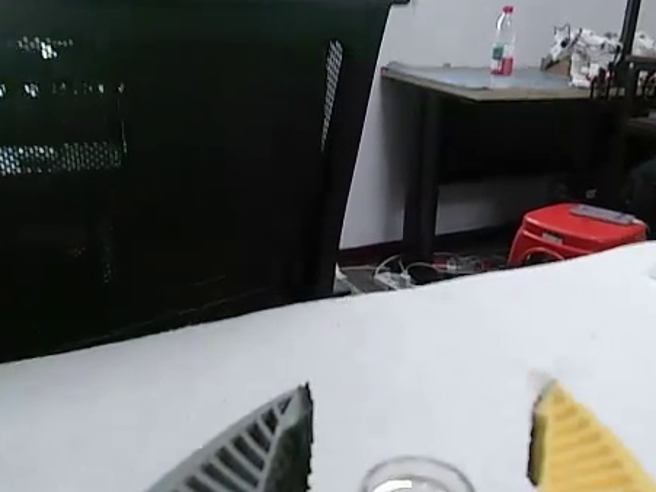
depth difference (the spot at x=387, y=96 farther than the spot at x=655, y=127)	29 cm
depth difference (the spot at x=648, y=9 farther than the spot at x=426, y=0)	31 cm
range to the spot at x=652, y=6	226 cm
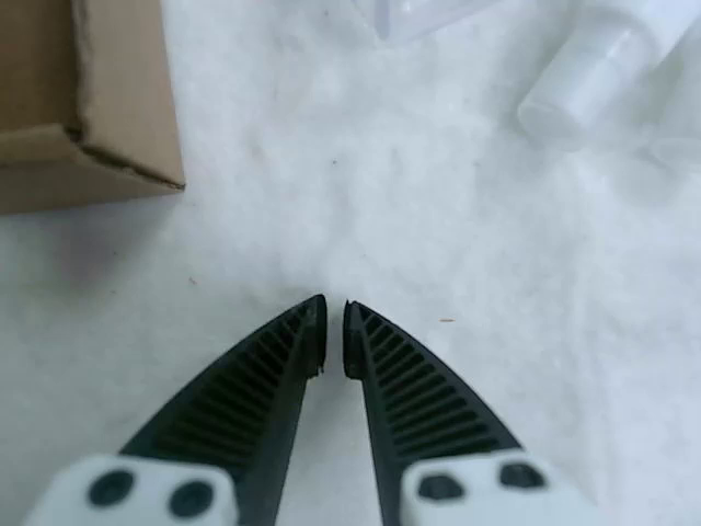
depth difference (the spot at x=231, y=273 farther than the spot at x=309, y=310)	3 cm
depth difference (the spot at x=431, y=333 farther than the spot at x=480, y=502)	10 cm
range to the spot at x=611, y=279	18 cm
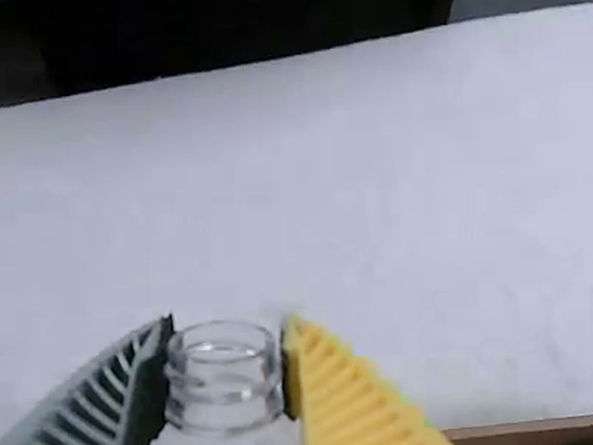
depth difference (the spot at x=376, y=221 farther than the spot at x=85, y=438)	28 cm
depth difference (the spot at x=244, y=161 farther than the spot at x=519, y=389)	5 cm
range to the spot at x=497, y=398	33 cm
